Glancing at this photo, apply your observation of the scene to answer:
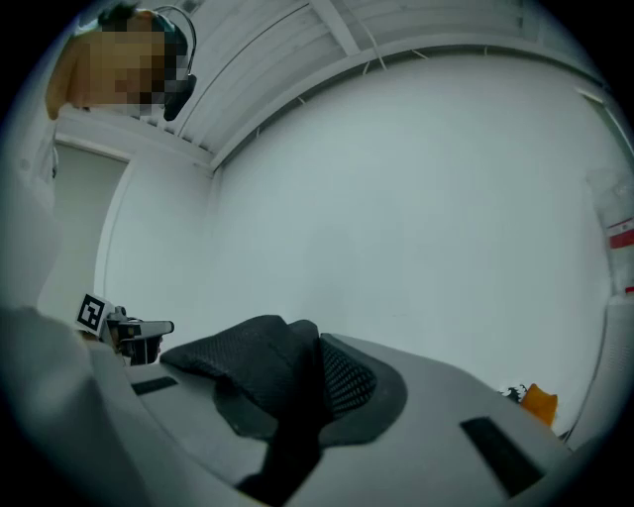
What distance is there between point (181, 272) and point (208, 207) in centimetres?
70.9

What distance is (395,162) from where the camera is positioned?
53.8 centimetres

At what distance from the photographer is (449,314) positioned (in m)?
0.382

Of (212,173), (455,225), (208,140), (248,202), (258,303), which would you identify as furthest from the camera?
(212,173)

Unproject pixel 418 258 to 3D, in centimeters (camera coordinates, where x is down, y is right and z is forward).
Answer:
(1.4, 34.9, 46.4)

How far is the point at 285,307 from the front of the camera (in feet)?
2.393

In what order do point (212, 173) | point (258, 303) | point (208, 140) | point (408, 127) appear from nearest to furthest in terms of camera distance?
1. point (408, 127)
2. point (258, 303)
3. point (208, 140)
4. point (212, 173)

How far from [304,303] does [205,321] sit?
3.968 ft

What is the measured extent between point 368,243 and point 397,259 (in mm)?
130

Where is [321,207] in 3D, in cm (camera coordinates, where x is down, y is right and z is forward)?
(-22.9, 1.6, 70.1)

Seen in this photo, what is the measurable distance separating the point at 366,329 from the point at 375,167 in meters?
0.676

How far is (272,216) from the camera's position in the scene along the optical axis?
86.6cm

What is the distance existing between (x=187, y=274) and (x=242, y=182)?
3.185 ft

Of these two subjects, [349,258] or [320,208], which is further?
[320,208]

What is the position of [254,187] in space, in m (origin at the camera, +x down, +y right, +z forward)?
(-0.507, -0.483, 1.020)

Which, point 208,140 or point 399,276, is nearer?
point 399,276

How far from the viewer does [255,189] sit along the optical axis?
3.301ft

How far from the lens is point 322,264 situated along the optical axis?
65.8 centimetres

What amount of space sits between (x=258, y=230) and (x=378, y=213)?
723 millimetres

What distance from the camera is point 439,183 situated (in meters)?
0.441

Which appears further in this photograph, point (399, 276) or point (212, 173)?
point (212, 173)

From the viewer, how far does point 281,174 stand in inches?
34.92

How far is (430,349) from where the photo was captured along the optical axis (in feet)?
1.287
